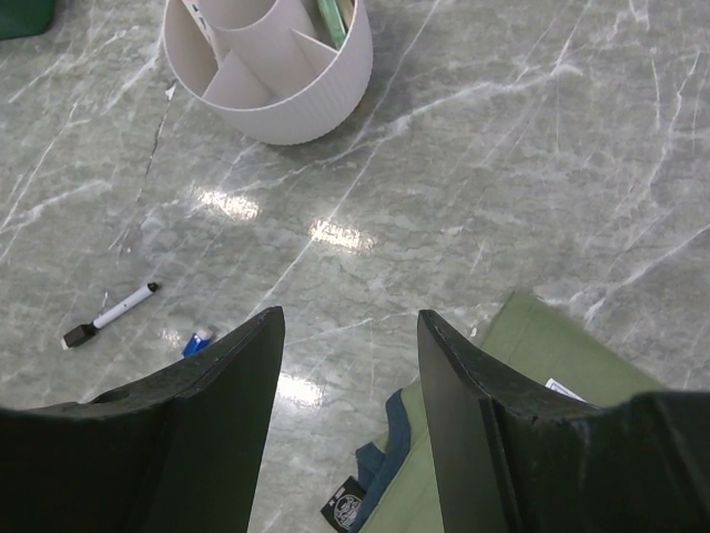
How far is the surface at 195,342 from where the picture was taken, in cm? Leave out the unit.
38.2

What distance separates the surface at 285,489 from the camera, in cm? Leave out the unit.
36.6

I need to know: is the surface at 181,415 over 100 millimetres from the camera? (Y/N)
N

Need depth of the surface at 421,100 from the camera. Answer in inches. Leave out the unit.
14.8

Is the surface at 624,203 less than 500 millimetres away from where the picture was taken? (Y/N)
Y

